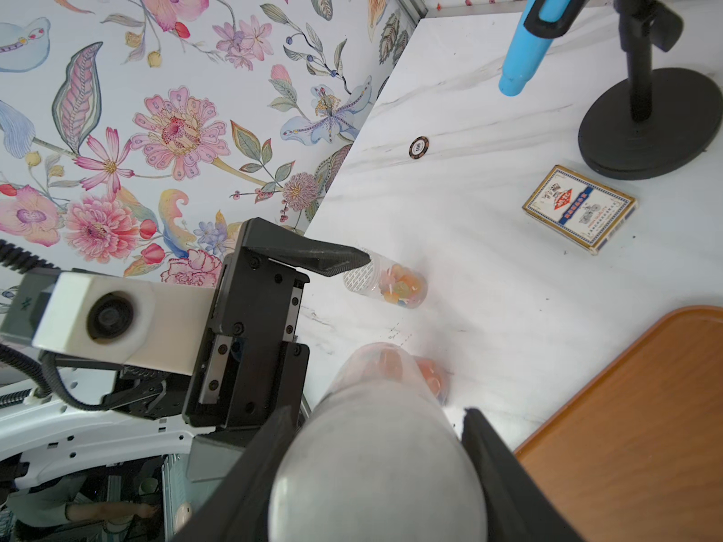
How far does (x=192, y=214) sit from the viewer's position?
0.649 m

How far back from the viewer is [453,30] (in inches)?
21.42

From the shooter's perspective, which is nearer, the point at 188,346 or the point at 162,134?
the point at 188,346

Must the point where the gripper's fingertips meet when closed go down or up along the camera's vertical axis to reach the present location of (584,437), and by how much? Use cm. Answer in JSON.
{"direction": "down", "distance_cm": 9.7}

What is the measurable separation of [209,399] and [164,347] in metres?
0.041

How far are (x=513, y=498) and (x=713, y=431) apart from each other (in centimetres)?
29.9

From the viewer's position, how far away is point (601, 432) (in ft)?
0.886

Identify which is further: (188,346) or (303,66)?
(303,66)

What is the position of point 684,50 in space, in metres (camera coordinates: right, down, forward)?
(0.340, -0.216, 0.292)

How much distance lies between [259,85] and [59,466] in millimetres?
595

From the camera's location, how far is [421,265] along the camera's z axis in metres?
0.466

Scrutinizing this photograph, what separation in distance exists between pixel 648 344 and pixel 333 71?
686 mm

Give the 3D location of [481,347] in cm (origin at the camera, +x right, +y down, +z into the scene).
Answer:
(14.8, 8.6, 36.9)

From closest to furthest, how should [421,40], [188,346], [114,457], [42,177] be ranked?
[188,346], [114,457], [42,177], [421,40]

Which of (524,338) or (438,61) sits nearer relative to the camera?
(524,338)

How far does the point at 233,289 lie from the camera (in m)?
0.182

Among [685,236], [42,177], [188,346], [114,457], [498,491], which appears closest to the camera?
[498,491]

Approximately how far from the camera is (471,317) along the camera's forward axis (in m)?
0.388

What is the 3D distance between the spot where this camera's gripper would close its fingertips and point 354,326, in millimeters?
438

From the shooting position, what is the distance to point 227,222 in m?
0.692

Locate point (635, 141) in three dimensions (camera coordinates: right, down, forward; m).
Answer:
(0.280, -0.123, 0.290)

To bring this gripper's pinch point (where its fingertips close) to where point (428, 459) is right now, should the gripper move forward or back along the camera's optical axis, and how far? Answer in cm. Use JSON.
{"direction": "back", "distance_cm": 1.9}

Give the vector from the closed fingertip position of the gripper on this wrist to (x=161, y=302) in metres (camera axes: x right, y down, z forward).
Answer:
(-0.105, -0.033, 0.060)

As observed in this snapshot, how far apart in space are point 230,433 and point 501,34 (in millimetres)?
606

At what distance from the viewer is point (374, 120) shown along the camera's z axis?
2.118ft

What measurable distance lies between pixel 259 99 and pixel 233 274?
55.0 cm

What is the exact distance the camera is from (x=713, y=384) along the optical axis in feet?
0.752
